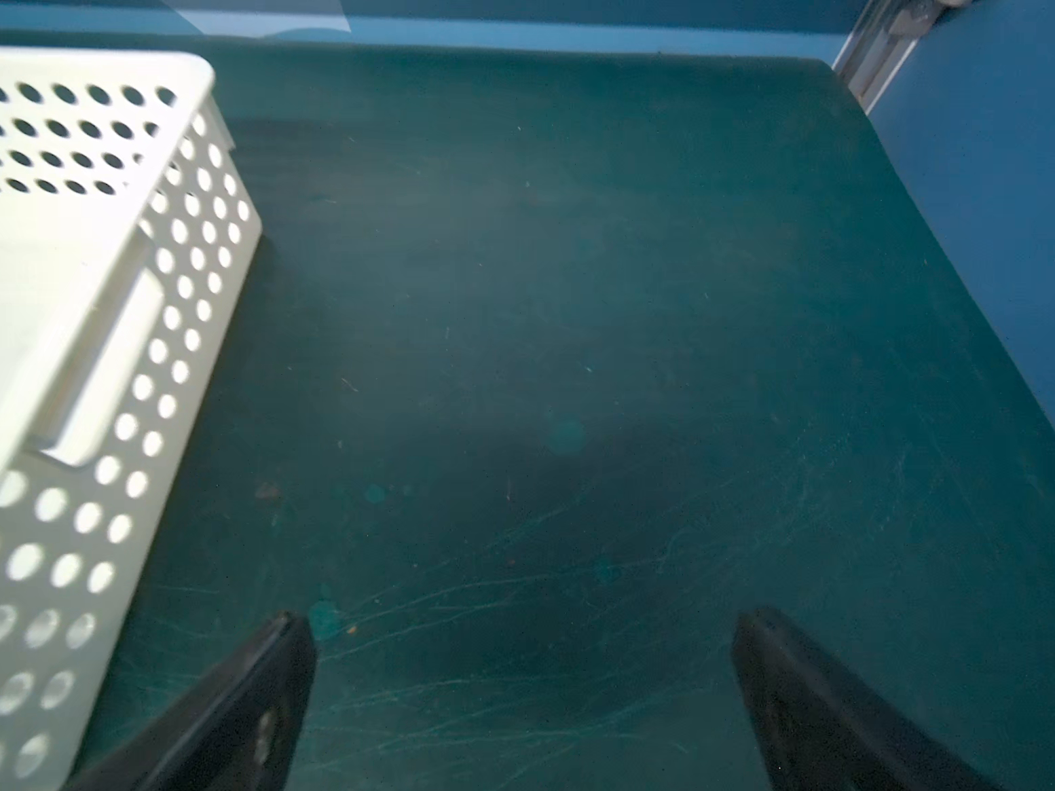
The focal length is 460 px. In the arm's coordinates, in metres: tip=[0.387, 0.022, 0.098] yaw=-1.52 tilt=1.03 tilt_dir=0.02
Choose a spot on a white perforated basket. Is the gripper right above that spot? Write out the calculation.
White perforated basket: at (64, 230)
Where the gripper would land: (504, 673)
Error right in the image ~ -0.245 m
Error up in the image ~ 0.192 m
Image right, in the arm's axes = (cos(yaw), sin(yaw)) = (cos(-1.52), sin(-1.52)) = (0.051, -0.999)
Image up, in the arm's axes = (-sin(yaw), cos(yaw)) = (0.999, 0.051)
Move = error right * image right + error up * image up = -0.245 * (0.051, -0.999) + 0.192 * (0.999, 0.051) = (0.179, 0.255) m
New position = tip + move = (0.387, 0.022) + (0.179, 0.255) = (0.566, 0.277) m
Length of the move = sqrt(0.179**2 + 0.255**2) = 0.312 m
Lined up (within 0.02 m)? 0.312 >= 0.02, so no
